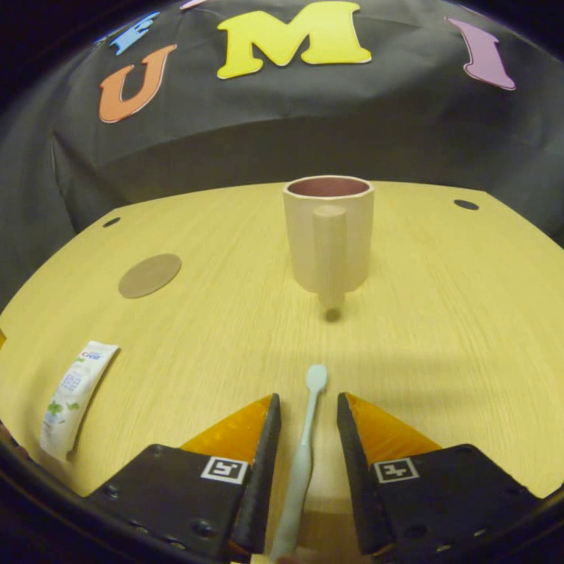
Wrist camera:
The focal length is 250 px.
The real-world distance between the coaster at (x=148, y=276) and the beige cup at (x=326, y=200) is approximately 25.1 centimeters.
The coaster at (x=148, y=276) sits 27.3 centimeters from the camera.
Width-wise, the beige cup at (x=326, y=200) comes in at 6.8 centimeters.
